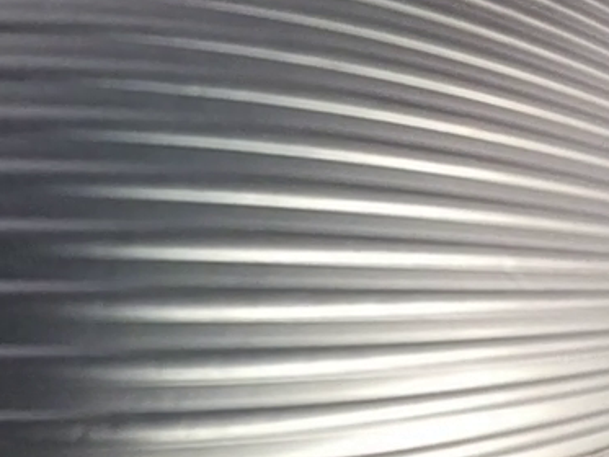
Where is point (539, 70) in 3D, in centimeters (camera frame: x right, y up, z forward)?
(3.0, 2.1, 6.5)

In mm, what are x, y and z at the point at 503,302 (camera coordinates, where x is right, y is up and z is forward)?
(21, -7, 54)

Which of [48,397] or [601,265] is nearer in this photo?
[48,397]

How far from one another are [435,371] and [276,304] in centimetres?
1.7

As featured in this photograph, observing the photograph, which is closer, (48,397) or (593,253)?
(48,397)

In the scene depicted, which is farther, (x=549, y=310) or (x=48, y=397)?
(x=549, y=310)

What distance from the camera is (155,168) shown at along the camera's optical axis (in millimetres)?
43

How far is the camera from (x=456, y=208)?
0.054 metres

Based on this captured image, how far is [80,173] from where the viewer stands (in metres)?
0.041

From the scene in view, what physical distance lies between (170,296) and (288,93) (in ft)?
0.070

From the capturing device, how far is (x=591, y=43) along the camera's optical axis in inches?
2.85

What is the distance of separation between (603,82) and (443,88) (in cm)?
3.3

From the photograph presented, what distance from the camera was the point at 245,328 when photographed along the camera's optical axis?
0.142 ft

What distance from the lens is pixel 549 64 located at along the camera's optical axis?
0.066 m

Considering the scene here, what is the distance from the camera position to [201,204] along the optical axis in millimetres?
44

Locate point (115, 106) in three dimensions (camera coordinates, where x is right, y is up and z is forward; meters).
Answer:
(-0.016, 0.010, 0.043)

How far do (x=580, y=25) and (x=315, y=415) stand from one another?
0.223ft

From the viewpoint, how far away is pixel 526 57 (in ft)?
0.212

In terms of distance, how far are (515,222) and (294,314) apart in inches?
1.10

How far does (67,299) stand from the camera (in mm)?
39
